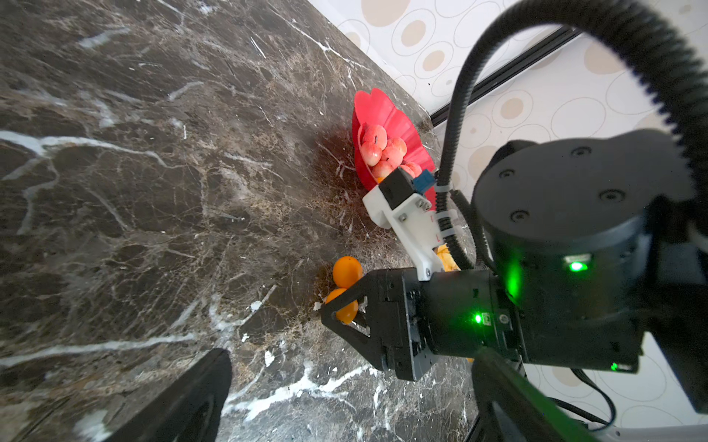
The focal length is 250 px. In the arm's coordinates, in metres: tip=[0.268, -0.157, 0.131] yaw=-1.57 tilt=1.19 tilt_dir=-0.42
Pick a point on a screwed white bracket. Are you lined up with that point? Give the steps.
Screwed white bracket: pixel (411, 220)
Spot straight below the gripper: (220, 370)
Gap right in the image ≈ 0.090 m
Gap up in the image ≈ 0.104 m
Image right, in the arm's axes = (cos(yaw), sin(yaw)) = (cos(-1.57), sin(-1.57)) = (0.001, -1.000)
Image up, in the arm's axes = (-sin(yaw), cos(yaw)) = (1.000, 0.001)
Move = gap right · image right + gap up · image up = 0.090 · (0.001, -1.000) + 0.104 · (1.000, 0.001) = (0.104, -0.090) m
Target = tip + move = (0.268, -0.157) + (0.104, -0.090) = (0.372, -0.247) m
Length of the move = √(0.104² + (-0.090)²) = 0.138 m
Lined up (within 0.02 m)? 0.138 ≥ 0.02, so no
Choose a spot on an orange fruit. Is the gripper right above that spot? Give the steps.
Orange fruit: pixel (347, 272)
Spot straight below the gripper: (220, 370)
Gap right in the image ≈ 0.096 m
Gap up in the image ≈ 0.084 m
Image right, in the arm's axes = (cos(yaw), sin(yaw)) = (cos(-1.57), sin(-1.57)) = (0.001, -1.000)
Image up, in the arm's axes = (-sin(yaw), cos(yaw)) = (1.000, 0.001)
Move = gap right · image right + gap up · image up = 0.096 · (0.001, -1.000) + 0.084 · (1.000, 0.001) = (0.084, -0.096) m
Target = tip + move = (0.268, -0.157) + (0.084, -0.096) = (0.352, -0.253) m
Length of the move = √(0.084² + (-0.096)²) = 0.128 m
Lined up (within 0.02 m)? 0.128 ≥ 0.02, so no
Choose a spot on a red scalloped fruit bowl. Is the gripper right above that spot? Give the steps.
Red scalloped fruit bowl: pixel (374, 108)
Spot straight below the gripper: (220, 370)
Gap right in the image ≈ 0.141 m
Gap up in the image ≈ 0.360 m
Image right, in the arm's axes = (cos(yaw), sin(yaw)) = (cos(-1.57), sin(-1.57)) = (0.001, -1.000)
Image up, in the arm's axes = (-sin(yaw), cos(yaw)) = (1.000, 0.001)
Move = gap right · image right + gap up · image up = 0.141 · (0.001, -1.000) + 0.360 · (1.000, 0.001) = (0.360, -0.141) m
Target = tip + move = (0.268, -0.157) + (0.360, -0.141) = (0.628, -0.298) m
Length of the move = √(0.360² + (-0.141)²) = 0.387 m
Lined up (within 0.02 m)? 0.387 ≥ 0.02, so no
